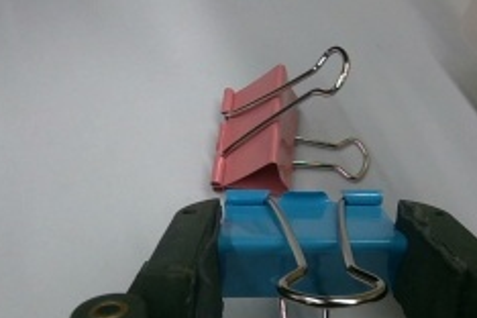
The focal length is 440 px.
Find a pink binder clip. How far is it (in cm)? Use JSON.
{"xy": [253, 166], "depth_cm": 14.0}
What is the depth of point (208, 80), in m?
0.178
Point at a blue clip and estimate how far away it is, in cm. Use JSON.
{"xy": [255, 257], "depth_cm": 9.1}
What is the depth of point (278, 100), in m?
0.146
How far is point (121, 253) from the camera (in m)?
0.141
